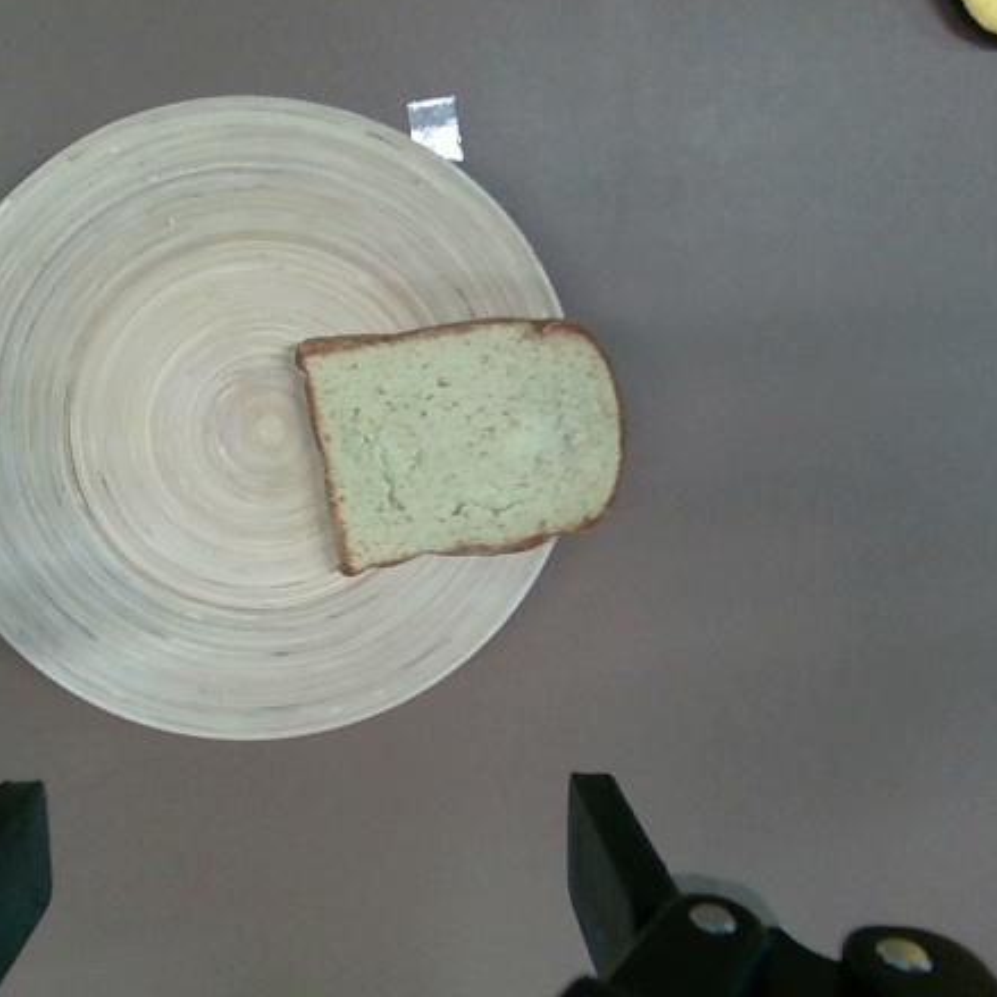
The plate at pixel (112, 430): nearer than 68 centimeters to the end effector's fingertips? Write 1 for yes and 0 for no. 1
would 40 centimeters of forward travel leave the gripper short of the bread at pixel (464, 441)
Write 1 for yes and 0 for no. 0
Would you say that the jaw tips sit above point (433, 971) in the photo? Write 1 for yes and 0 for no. 1
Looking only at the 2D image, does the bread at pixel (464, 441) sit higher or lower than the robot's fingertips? Higher
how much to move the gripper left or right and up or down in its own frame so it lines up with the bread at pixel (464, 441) Right by 0.055 meters; up by 0.050 meters
